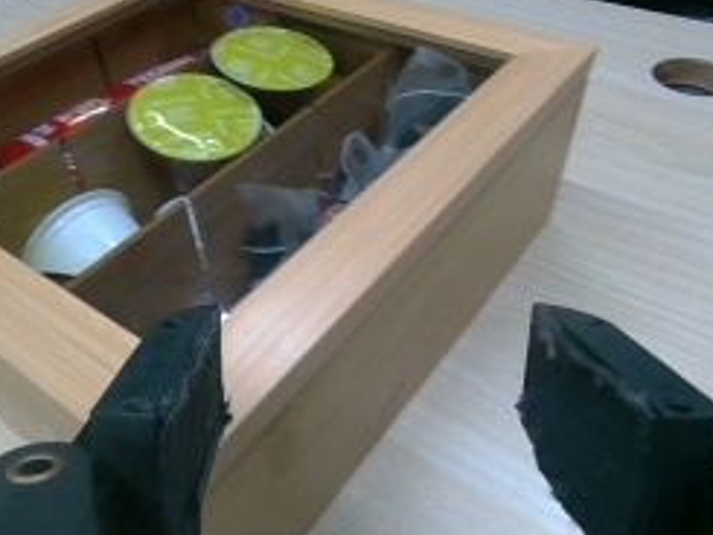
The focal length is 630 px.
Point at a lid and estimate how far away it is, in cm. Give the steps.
Pixel: (193, 117)
Edges: (129, 117), (260, 117)
Size in pixels = 260 - 129 = 131 px
Real size: about 5.2 cm
Distance from the camera = focal length * real size / size in pixels = 630 * 5.2 / 131 = 25.0 cm
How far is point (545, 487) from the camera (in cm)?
21.4
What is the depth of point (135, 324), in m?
0.212
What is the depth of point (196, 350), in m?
0.085
